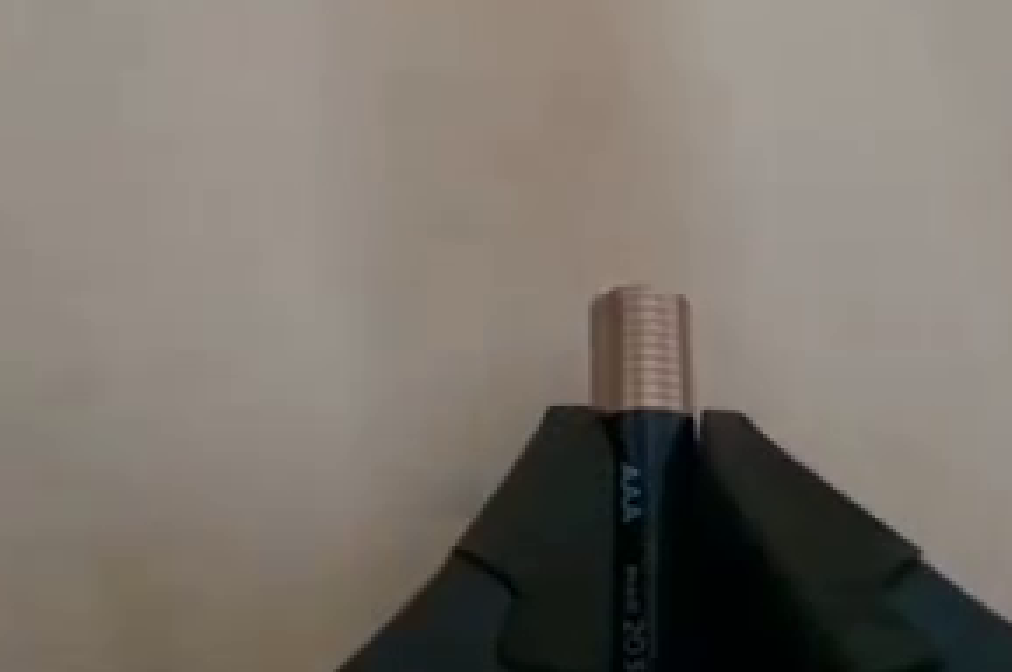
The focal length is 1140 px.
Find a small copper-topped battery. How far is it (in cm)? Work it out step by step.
Location: (646, 376)
Edge pixels: (642, 288), (642, 407)
Size in the image = 407 - 288 = 119 px
True size: about 1.1 cm
Depth = focal length * true size / size in the image = 1140 * 1.1 / 119 = 10.5 cm
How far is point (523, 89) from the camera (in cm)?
14.5
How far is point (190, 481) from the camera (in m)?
0.120
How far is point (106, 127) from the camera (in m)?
0.127
